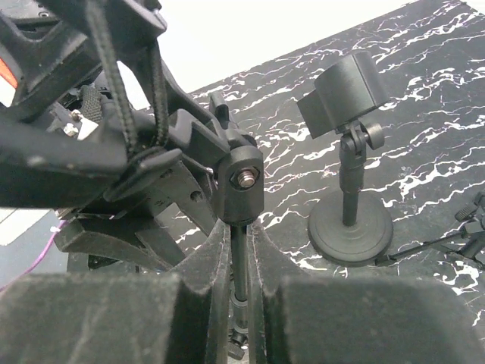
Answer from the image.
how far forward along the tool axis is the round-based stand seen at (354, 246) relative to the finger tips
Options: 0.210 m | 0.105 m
0.105 m
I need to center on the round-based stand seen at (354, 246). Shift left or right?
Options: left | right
right
